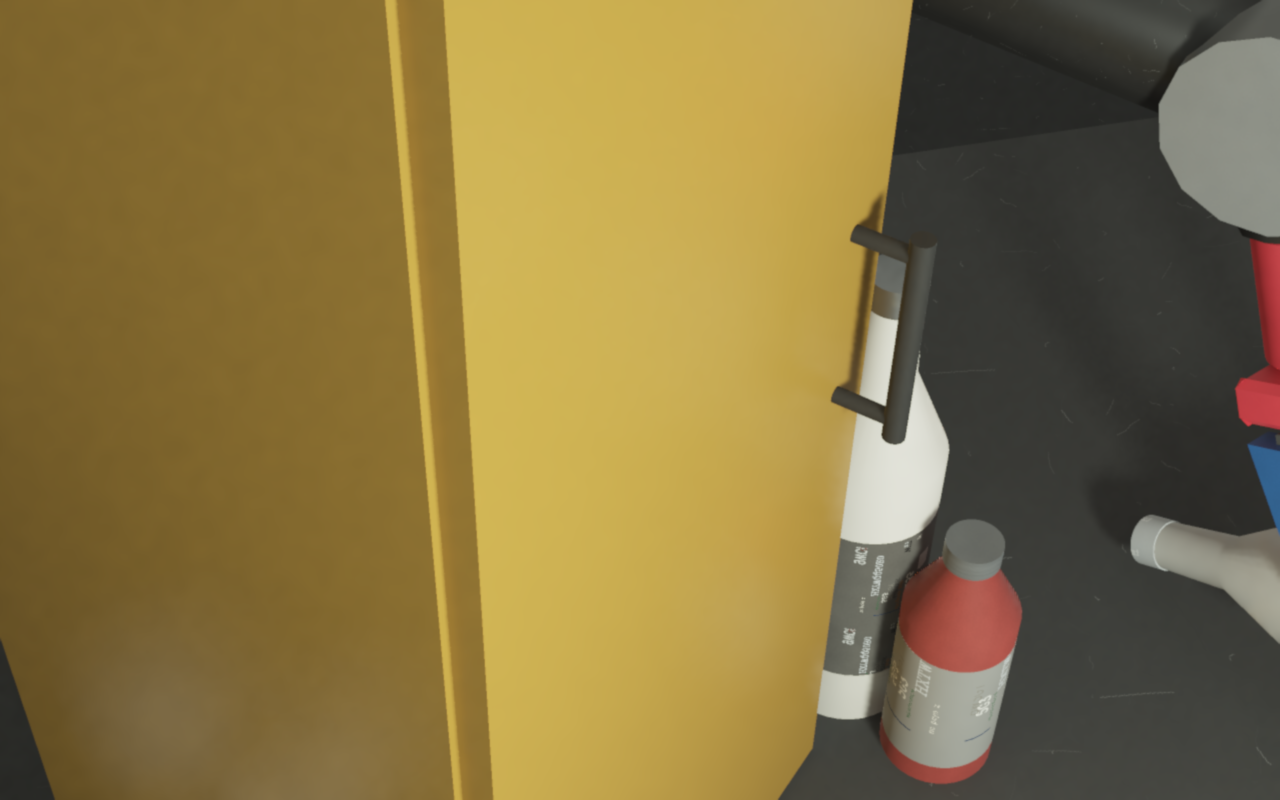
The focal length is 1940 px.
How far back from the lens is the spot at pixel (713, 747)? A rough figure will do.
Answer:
91 cm
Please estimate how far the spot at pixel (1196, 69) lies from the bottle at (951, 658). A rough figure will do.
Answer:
32 cm
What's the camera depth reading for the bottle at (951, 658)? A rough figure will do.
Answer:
100 cm
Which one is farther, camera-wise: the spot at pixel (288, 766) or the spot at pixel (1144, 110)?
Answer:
the spot at pixel (1144, 110)
